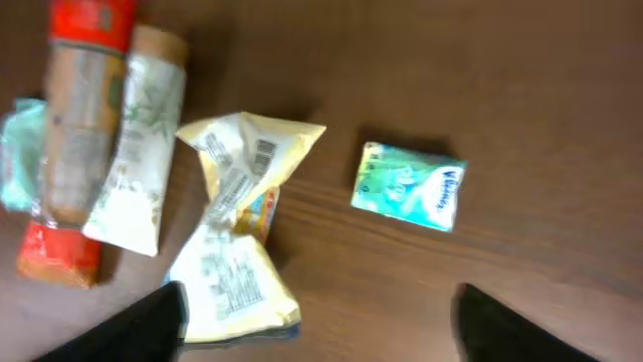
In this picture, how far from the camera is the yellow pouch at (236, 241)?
About 0.225m.
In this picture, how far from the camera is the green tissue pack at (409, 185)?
About 0.235m.
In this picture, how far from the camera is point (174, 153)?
About 0.331m.
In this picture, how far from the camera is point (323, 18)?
About 0.295m.
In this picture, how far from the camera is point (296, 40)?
About 0.301m.
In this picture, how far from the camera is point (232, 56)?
About 0.319m.
